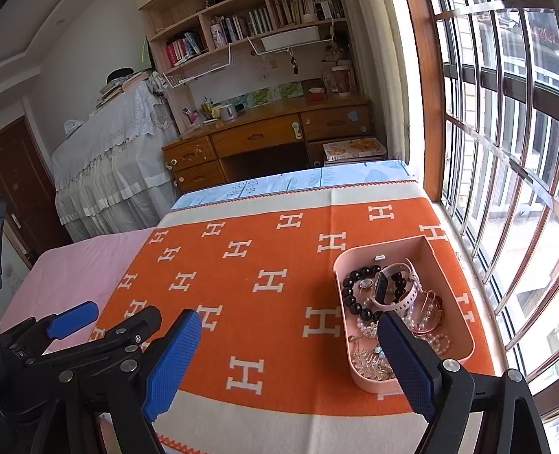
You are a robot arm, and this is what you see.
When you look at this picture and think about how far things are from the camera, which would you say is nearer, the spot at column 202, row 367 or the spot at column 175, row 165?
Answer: the spot at column 202, row 367
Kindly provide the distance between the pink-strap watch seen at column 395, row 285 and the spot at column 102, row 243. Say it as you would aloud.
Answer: one thousand two hundred twenty-five millimetres
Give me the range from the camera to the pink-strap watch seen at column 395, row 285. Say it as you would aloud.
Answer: two hundred eighty-nine millimetres
